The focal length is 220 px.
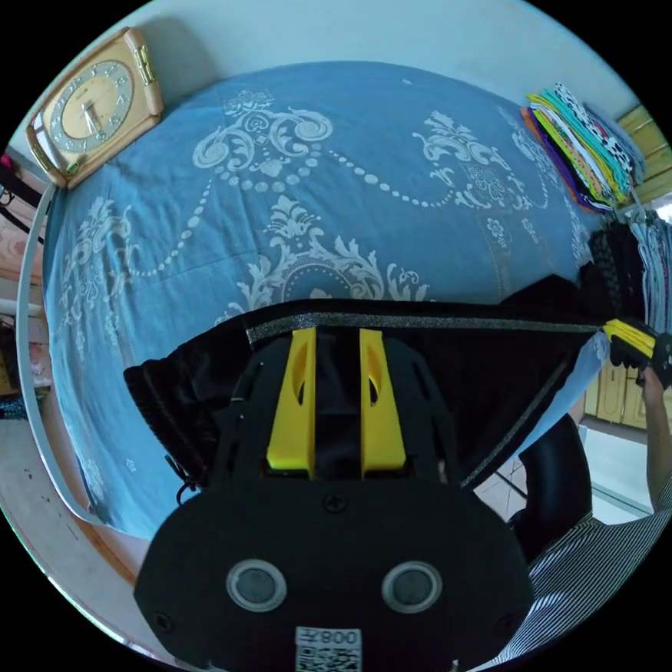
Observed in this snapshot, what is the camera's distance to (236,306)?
1.242 ft

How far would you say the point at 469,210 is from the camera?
0.427 meters

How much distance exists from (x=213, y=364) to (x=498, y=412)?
56.8 cm

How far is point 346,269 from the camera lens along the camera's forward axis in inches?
15.67

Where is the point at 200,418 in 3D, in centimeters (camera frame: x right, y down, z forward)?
(-22.1, 13.3, 29.7)

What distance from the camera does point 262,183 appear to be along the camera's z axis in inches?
15.33

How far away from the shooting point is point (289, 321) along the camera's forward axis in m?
0.296

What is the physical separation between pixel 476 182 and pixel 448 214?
194mm

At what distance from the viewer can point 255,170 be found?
1.274 feet

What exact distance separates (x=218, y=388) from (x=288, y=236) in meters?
0.302

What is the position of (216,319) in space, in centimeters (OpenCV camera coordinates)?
(-22.6, -3.1, 37.4)

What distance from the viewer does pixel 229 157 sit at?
0.382 metres

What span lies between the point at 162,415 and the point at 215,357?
137mm

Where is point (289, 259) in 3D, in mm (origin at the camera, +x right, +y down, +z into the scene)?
(-87, -144, 390)

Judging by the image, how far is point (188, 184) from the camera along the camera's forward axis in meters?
0.373

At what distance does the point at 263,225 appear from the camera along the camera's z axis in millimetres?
388

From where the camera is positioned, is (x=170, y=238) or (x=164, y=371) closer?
(x=164, y=371)

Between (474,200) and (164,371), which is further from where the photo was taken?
(474,200)

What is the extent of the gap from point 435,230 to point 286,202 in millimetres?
326

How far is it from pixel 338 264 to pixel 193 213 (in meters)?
0.355
